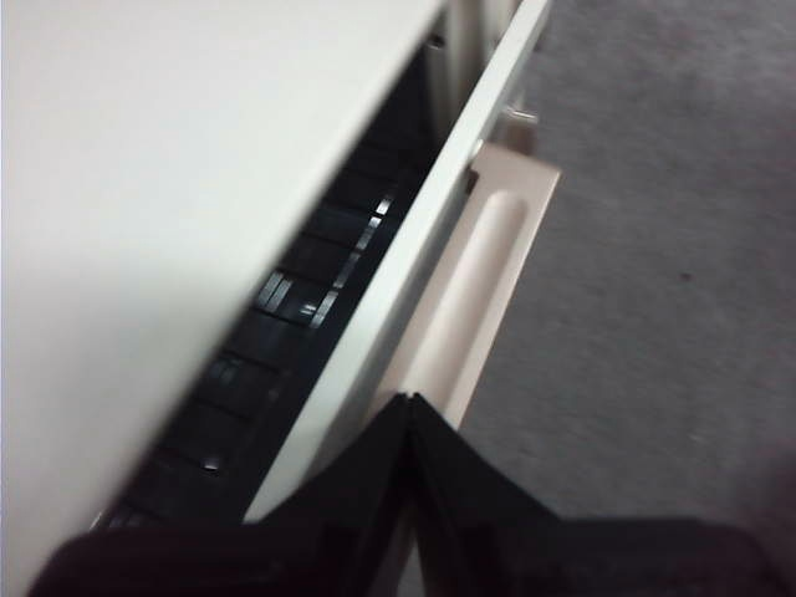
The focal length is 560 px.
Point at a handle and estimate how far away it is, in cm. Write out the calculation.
Position in the image: (438, 361)
Edge pixels: (430, 277), (505, 308)
Apparent span = √((505 - 430)² + (308 - 277)²) = 81 px
Physical span ≈ 2.0 cm
Distance = focal length · physical span / apparent span = 560 · 2.0 / 81 = 13.8 cm
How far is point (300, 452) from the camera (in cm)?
11.3
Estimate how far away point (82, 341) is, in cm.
13.6
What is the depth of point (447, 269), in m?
0.142
